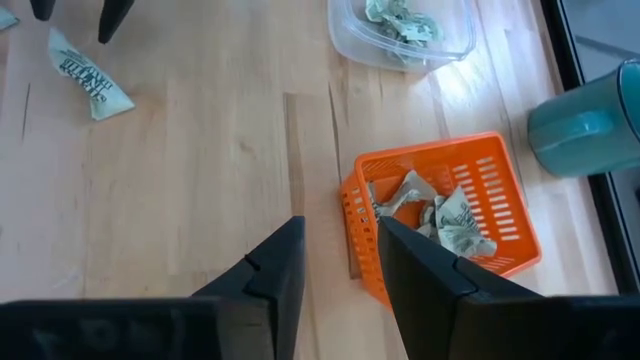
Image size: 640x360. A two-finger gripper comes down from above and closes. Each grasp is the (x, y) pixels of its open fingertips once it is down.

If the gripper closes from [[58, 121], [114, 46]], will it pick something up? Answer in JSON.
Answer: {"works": true}

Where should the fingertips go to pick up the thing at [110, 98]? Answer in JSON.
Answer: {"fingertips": [[63, 99], [115, 64]]}

